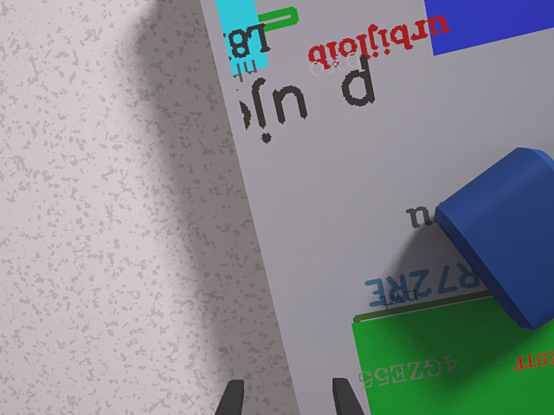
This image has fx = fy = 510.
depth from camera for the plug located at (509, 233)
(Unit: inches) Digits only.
4.8
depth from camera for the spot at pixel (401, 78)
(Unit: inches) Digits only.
5.3
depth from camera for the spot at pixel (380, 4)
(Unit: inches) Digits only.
5.1
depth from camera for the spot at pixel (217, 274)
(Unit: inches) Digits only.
6.7
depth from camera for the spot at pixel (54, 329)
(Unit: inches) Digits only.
7.0
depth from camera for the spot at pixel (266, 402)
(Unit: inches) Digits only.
7.0
